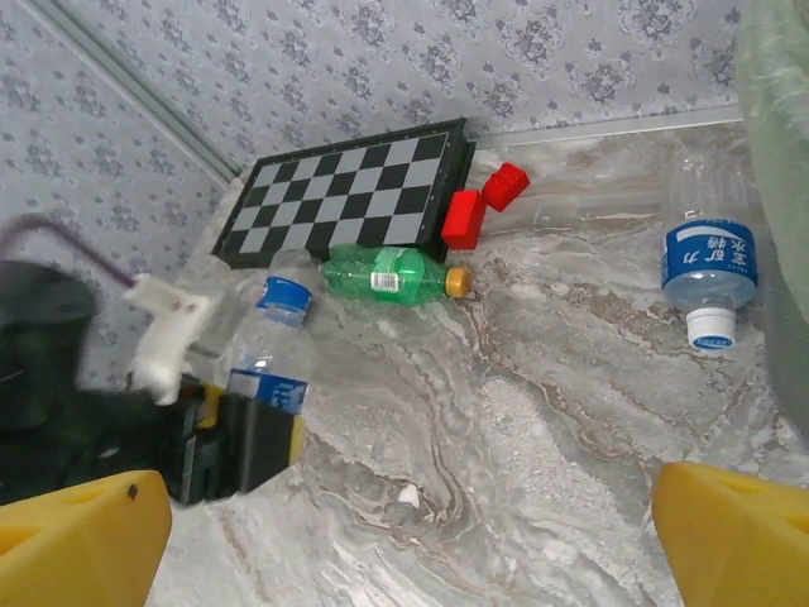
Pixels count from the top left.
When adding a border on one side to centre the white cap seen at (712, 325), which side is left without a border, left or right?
left
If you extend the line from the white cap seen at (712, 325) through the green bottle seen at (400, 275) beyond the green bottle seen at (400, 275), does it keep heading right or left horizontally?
left
